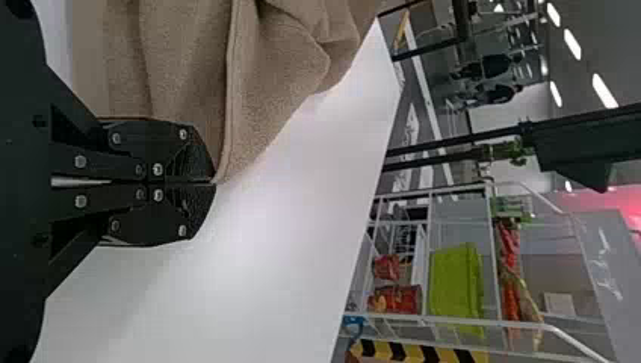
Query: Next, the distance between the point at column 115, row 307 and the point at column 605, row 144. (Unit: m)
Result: 2.088 metres
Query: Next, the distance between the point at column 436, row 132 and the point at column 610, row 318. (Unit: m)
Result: 4.922 metres
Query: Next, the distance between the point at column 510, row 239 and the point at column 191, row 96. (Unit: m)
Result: 1.547 metres
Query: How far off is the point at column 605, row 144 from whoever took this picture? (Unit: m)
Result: 1.610 metres
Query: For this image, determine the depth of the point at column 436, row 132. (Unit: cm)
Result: 587.4 centimetres
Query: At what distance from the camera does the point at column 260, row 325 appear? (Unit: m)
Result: 0.280 metres
